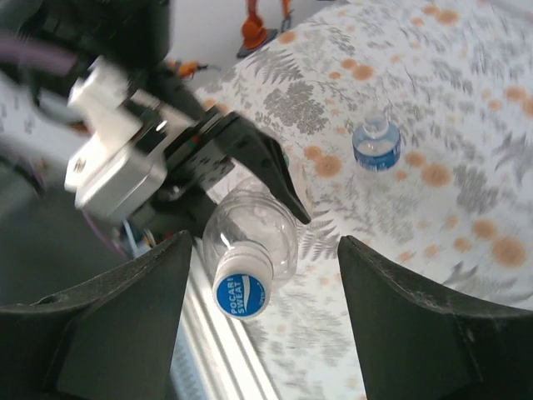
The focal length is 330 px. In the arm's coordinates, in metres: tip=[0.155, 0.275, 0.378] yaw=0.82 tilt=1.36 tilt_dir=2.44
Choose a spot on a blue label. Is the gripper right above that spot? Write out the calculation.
Blue label: pixel (239, 293)
Going straight down, the gripper lands at: (335, 329)
Gap right in the picture: about -0.019 m
Gap up in the picture: about -0.018 m (measured parallel to the ground, though from here the point appears above the landing spot)
Picture right, in the arm's axes = (cos(yaw), sin(yaw)) = (cos(0.82), sin(0.82)) = (0.682, 0.731)
Picture up, in the arm's axes = (-sin(yaw), cos(yaw)) = (-0.731, 0.682)
Move = gap right * picture right + gap up * picture up = -0.019 * (0.682, 0.731) + (-0.018) * (-0.731, 0.682) = (0.000, -0.026) m
Goal = tip + move = (0.155, 0.275) + (0.000, -0.026) = (0.155, 0.249) m
Distance to move = sqrt(0.000^2 + (-0.026)^2) = 0.026 m
Lined up (within 0.02 m)? 0.026 >= 0.02, so no
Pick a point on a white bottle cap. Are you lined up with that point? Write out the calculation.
White bottle cap: pixel (245, 271)
Going straight down, the gripper lands at: (335, 329)
Gap right in the picture: about -0.014 m
Gap up in the picture: about -0.008 m (measured parallel to the ground, though from here the point appears above the landing spot)
Picture right, in the arm's axes = (cos(yaw), sin(yaw)) = (cos(0.82), sin(0.82)) = (0.682, 0.731)
Picture up, in the arm's axes = (-sin(yaw), cos(yaw)) = (-0.731, 0.682)
Move = gap right * picture right + gap up * picture up = -0.014 * (0.682, 0.731) + (-0.008) * (-0.731, 0.682) = (-0.004, -0.016) m
Goal = tip + move = (0.155, 0.275) + (-0.004, -0.016) = (0.151, 0.259) m
Distance to move = sqrt((-0.004)^2 + (-0.016)^2) = 0.016 m
Lined up (within 0.02 m)? 0.016 < 0.02, so yes
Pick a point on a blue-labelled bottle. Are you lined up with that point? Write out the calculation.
Blue-labelled bottle: pixel (376, 137)
Going straight down, the gripper lands at: (335, 329)
Gap right in the picture: about 0.086 m
Gap up in the picture: about 0.216 m
Picture right, in the arm's axes = (cos(yaw), sin(yaw)) = (cos(0.82), sin(0.82)) = (0.682, 0.731)
Picture up, in the arm's axes = (-sin(yaw), cos(yaw)) = (-0.731, 0.682)
Move = gap right * picture right + gap up * picture up = 0.086 * (0.682, 0.731) + 0.216 * (-0.731, 0.682) = (-0.099, 0.210) m
Goal = tip + move = (0.155, 0.275) + (-0.099, 0.210) = (0.056, 0.485) m
Distance to move = sqrt((-0.099)^2 + 0.210^2) = 0.232 m
Lined up (within 0.02 m)? 0.232 >= 0.02, so no
